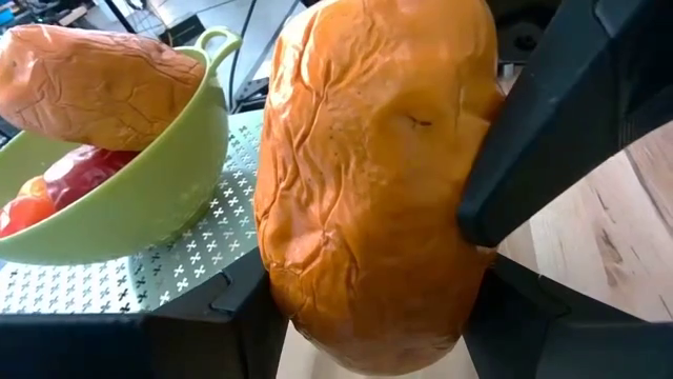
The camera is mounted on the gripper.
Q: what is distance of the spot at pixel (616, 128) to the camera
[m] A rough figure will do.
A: 0.06 m
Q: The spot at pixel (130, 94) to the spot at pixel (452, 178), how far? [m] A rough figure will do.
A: 0.16 m
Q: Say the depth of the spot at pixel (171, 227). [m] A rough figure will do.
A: 0.17 m
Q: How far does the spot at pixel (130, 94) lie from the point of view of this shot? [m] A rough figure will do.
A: 0.16 m
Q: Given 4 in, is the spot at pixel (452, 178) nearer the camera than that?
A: Yes
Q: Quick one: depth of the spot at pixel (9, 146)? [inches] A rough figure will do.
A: 8 in
